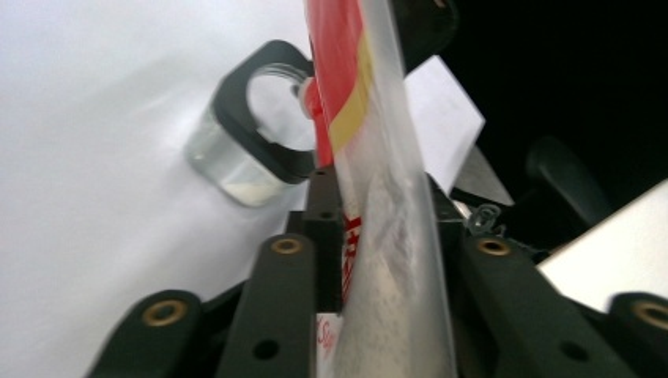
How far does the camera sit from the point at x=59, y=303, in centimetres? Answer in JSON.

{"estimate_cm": 17.9}

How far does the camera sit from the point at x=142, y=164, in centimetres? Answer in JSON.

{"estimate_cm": 22.0}

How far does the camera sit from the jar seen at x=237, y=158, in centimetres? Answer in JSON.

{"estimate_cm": 20.8}

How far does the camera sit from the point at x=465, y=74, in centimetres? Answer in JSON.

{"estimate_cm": 103.4}

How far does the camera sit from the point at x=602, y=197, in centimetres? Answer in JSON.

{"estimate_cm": 39.9}

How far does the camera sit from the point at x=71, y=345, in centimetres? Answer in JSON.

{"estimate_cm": 17.7}

